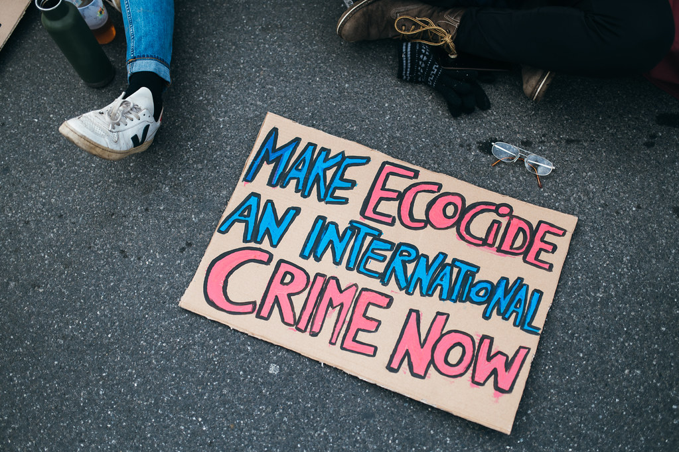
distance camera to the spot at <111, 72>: 1.3 m.
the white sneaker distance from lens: 1.2 m.
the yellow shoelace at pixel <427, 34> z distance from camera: 1.3 m.
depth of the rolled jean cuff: 1.2 m.
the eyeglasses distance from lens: 1.3 m.
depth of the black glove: 1.3 m.
